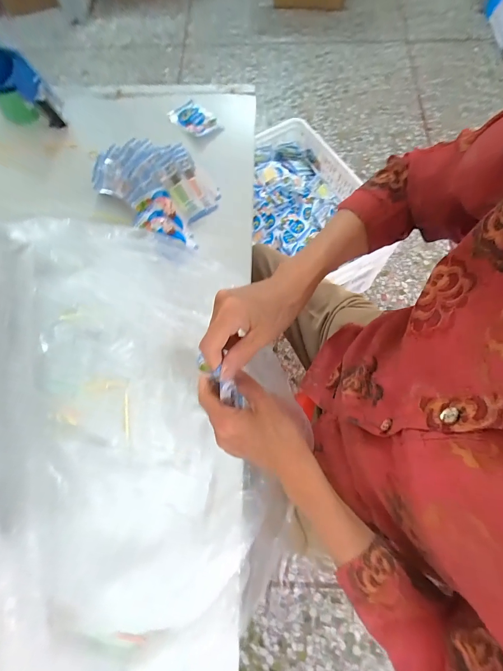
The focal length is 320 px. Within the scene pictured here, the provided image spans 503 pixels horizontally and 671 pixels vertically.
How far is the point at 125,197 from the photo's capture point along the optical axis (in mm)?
539

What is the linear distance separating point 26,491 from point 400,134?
188.6 centimetres

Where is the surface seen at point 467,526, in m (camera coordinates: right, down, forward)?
(0.134, 0.119, 0.198)

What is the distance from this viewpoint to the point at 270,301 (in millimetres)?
295

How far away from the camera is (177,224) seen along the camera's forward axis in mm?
535

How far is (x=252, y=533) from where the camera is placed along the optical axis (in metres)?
0.39

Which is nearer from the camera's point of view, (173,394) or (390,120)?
(173,394)

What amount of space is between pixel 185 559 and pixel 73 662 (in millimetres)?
142

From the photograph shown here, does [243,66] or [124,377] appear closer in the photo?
[124,377]

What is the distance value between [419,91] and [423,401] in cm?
211.5

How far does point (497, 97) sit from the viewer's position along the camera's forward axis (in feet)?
5.25

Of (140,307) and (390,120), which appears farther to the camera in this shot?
(390,120)

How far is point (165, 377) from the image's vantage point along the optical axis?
17.67 inches

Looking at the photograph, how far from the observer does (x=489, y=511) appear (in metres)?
0.19

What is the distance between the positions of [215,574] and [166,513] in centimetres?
8.9

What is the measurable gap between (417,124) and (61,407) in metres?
1.91

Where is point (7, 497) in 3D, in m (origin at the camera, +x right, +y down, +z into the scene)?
(-0.262, 0.174, 0.342)

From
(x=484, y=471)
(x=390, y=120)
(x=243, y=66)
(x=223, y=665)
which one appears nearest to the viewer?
(x=484, y=471)

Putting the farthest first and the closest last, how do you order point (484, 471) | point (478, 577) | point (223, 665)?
point (223, 665), point (484, 471), point (478, 577)

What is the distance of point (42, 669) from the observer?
1.062ft

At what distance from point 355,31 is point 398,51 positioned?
0.38 m

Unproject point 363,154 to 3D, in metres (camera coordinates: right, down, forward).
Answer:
(0.523, -0.845, 1.491)

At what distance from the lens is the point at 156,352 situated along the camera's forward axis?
1.478ft
